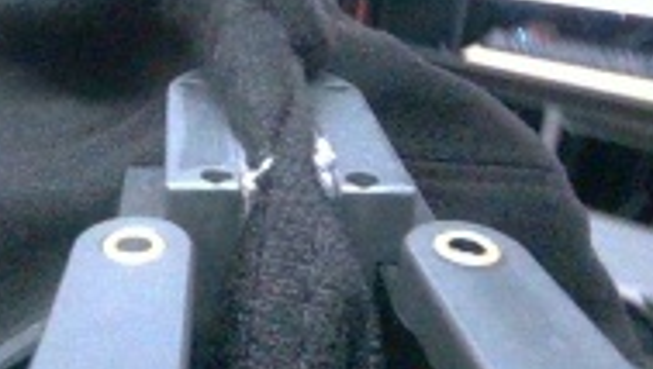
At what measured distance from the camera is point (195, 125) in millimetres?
99

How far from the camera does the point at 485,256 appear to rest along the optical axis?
7.9 centimetres

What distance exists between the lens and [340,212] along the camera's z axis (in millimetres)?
87

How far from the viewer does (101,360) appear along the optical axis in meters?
0.060

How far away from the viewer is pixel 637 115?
3.646 feet

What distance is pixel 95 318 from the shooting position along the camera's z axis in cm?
6.4

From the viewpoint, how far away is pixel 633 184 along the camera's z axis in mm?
1899

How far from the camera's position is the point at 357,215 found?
0.088 metres

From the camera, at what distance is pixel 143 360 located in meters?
0.061
